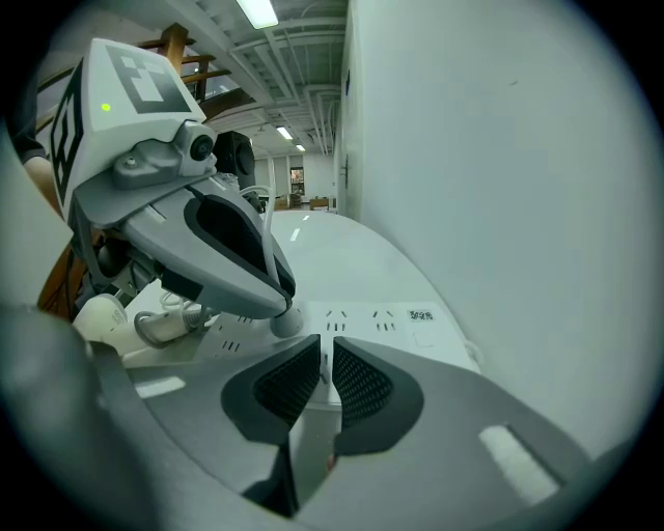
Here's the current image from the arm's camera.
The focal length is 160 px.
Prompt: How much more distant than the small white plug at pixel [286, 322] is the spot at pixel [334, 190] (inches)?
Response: 153.0 inches

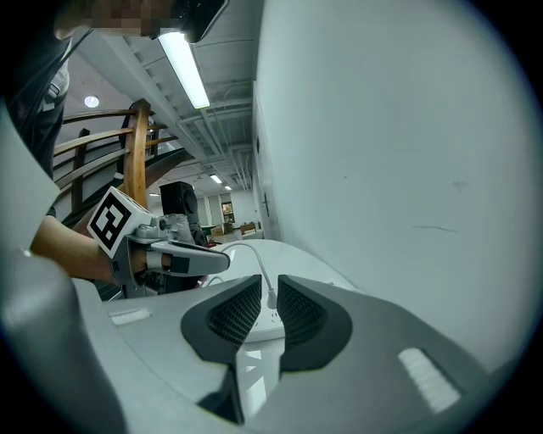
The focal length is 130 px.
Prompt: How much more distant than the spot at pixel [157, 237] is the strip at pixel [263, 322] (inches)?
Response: 1.4 inches

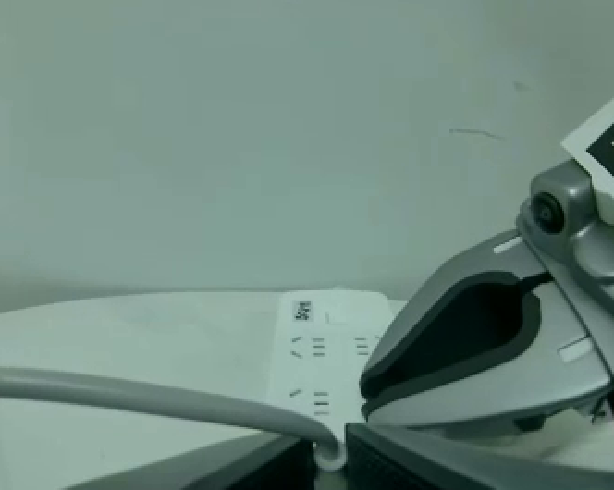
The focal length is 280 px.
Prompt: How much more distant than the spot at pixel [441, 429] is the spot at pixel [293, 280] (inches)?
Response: 7.6 inches

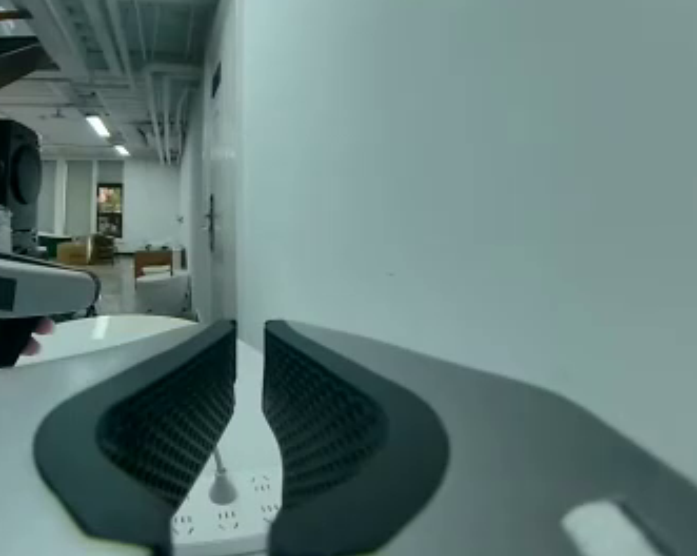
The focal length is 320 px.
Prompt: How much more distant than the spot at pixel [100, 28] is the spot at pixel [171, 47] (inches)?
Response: 21.4 inches

